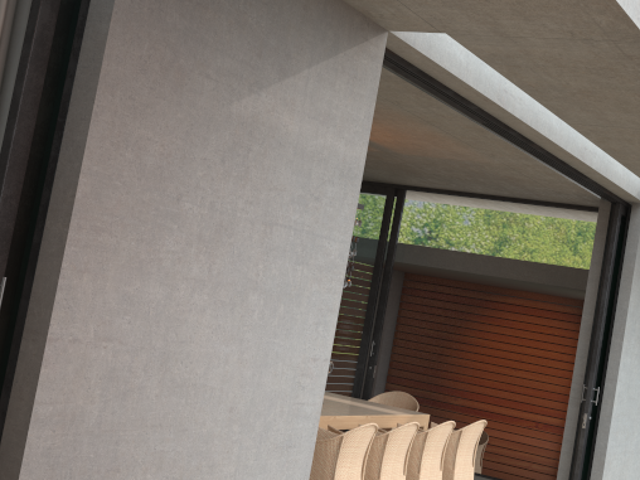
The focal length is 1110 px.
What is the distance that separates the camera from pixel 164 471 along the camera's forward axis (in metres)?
5.01

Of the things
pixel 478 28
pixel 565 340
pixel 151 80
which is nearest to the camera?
pixel 151 80

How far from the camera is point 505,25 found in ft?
18.7

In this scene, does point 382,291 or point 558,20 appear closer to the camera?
point 558,20

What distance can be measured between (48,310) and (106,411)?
565 mm

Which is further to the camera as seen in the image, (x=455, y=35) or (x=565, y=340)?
(x=565, y=340)

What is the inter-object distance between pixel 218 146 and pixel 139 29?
2.45 ft

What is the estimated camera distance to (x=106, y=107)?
14.4 ft

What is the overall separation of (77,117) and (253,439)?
79.3 inches

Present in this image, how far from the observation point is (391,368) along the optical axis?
17.6 m

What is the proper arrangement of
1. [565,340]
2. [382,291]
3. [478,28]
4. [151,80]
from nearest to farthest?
[151,80] → [478,28] → [382,291] → [565,340]

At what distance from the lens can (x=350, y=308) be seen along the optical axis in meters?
13.9

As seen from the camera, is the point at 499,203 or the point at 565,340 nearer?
the point at 499,203

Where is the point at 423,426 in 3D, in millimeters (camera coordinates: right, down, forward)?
(1012, 1805, 10820)

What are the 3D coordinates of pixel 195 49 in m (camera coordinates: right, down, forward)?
(-0.53, -0.82, 4.82)

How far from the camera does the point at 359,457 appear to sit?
829cm

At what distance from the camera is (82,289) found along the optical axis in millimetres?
4412

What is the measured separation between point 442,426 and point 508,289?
303 inches

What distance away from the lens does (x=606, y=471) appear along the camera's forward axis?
11.4m

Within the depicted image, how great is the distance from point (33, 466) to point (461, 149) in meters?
6.45

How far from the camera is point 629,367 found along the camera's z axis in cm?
1171

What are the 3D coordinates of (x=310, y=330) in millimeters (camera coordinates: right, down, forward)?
(-47, 480, 5941)

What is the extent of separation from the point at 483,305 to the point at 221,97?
12.4 m
